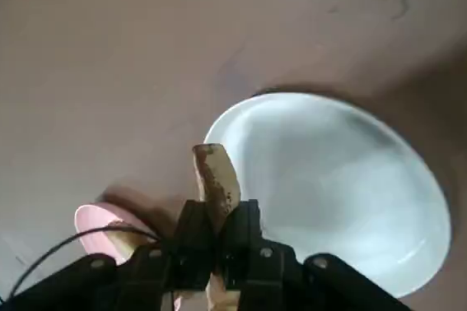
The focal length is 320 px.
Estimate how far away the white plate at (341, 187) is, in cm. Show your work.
Actual span ≈ 17.2 cm
Opposite edges: (224, 112), (443, 261)
Span in the image = √((443 - 224)² + (261 - 112)²) = 265 px
Distance = focal length · actual span / span in the image = 320 · 17.2 / 265 = 20.8 cm
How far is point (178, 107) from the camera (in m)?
0.288
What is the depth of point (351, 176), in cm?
22.1
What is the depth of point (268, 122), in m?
0.235
